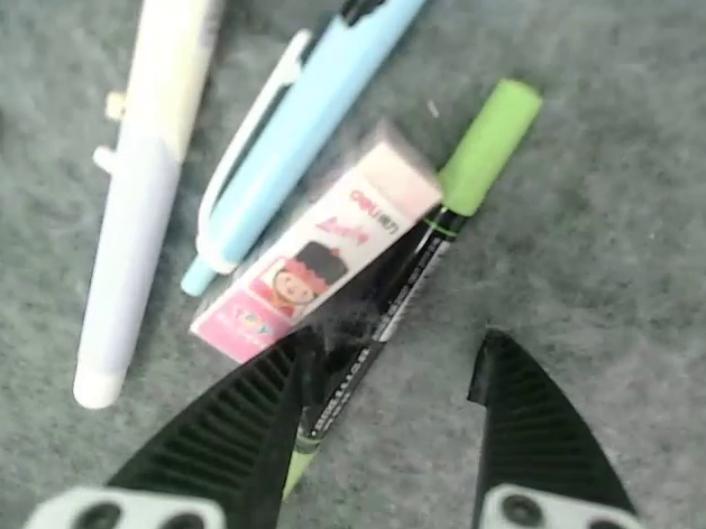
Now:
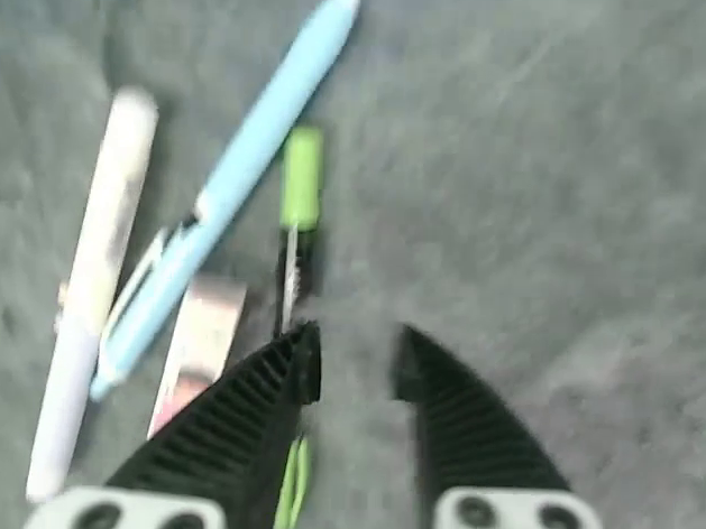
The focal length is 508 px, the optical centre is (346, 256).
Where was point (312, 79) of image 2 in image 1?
out of view
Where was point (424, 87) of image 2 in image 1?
out of view
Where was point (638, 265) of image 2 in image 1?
out of view
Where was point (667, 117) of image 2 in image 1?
out of view
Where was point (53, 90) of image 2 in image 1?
out of view
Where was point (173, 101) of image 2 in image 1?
out of view
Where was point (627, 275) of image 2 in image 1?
out of view
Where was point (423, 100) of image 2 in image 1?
out of view
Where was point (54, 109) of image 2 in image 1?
out of view
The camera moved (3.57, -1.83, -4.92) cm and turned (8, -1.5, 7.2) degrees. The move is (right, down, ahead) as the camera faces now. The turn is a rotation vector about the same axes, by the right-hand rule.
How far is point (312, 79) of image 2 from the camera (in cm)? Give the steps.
In image 1: out of view, so can't triangulate
Depth: about 13.1 cm
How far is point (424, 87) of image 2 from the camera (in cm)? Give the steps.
In image 1: out of view, so can't triangulate
Depth: about 13.8 cm
